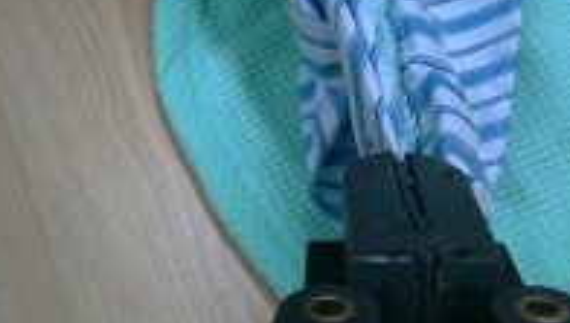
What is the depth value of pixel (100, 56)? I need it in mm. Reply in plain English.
Pixel (100, 56) is at a depth of 166 millimetres.
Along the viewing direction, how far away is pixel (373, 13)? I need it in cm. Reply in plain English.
Looking through the camera, pixel (373, 13) is about 13.0 centimetres away.
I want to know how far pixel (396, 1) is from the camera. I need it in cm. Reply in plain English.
Relative to the camera, pixel (396, 1) sits at a depth of 14.2 centimetres.
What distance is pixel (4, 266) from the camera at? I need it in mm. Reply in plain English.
Pixel (4, 266) sits 145 millimetres from the camera.
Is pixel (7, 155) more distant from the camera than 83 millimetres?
Yes.
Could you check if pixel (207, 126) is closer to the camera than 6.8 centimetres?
No.
